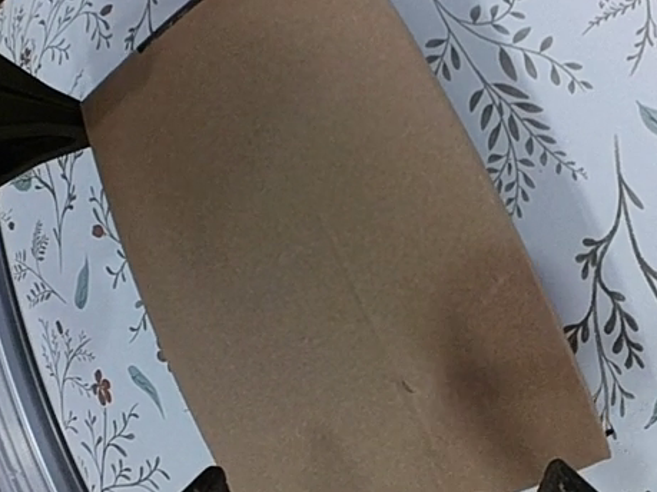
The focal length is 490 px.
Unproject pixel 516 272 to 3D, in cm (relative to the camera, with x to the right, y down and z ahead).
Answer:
(4.9, 0.7, 12.3)

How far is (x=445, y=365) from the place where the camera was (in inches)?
5.13

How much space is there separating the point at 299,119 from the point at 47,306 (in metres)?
0.22

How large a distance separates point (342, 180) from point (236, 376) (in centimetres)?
7.4

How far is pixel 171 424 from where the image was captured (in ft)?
0.73

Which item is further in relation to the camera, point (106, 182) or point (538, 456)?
point (106, 182)

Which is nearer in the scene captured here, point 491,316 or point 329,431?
point 491,316

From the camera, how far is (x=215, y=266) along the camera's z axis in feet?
0.52

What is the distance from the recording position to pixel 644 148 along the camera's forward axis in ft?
0.45

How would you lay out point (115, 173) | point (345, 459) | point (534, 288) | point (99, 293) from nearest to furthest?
point (534, 288) → point (345, 459) → point (115, 173) → point (99, 293)

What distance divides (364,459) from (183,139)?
0.399ft

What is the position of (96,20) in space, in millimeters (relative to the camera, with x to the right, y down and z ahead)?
(-145, -135, 255)

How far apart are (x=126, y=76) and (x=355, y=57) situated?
0.319ft

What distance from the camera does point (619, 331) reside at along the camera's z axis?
140 mm

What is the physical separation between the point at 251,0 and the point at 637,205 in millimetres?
147

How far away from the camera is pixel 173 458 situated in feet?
0.73

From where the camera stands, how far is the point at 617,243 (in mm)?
141

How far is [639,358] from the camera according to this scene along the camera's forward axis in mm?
137

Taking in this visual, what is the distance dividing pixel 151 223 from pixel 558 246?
0.14 metres

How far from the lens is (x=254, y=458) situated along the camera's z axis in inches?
6.23

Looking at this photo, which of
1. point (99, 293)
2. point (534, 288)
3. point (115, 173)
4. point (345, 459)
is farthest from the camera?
point (99, 293)

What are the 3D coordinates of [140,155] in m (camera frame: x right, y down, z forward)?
(-0.071, -0.034, 0.173)

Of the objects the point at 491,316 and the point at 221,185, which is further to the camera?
the point at 221,185
